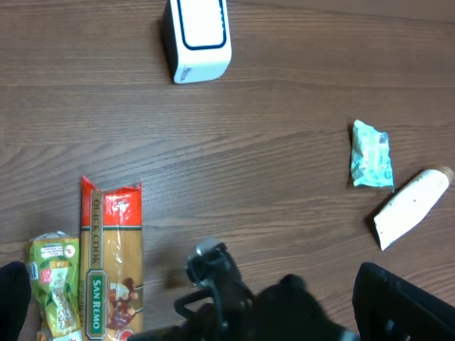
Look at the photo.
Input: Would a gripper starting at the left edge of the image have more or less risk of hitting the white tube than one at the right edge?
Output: less
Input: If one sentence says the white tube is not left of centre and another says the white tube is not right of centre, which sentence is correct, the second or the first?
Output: the first
